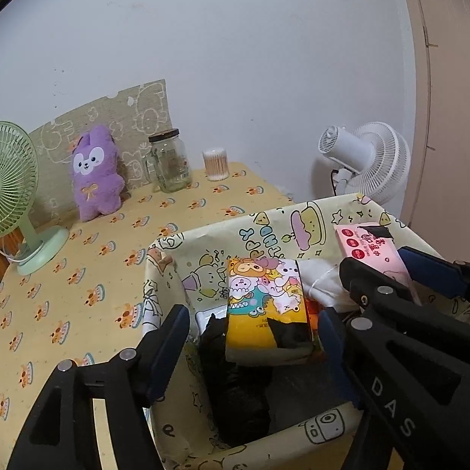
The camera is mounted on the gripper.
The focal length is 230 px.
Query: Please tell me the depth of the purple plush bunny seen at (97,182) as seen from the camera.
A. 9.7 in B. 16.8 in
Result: B. 16.8 in
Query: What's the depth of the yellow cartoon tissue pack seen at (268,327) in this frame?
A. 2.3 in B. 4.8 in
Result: B. 4.8 in
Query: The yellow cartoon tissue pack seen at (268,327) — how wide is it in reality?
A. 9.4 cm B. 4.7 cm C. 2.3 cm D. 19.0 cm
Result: B. 4.7 cm
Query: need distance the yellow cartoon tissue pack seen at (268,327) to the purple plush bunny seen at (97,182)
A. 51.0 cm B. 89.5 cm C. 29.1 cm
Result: A. 51.0 cm
